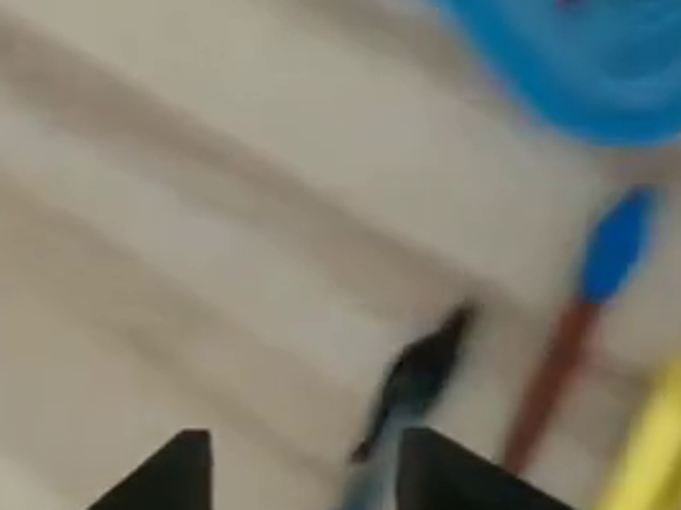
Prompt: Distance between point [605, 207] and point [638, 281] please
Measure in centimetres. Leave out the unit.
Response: 1.8

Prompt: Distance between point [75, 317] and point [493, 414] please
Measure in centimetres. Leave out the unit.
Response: 12.4

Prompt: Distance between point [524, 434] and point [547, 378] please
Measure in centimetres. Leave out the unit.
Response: 1.5

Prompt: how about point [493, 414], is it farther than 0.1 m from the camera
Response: Yep.

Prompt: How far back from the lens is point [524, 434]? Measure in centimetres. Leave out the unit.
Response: 20.3

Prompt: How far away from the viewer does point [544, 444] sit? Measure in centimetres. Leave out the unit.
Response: 20.3

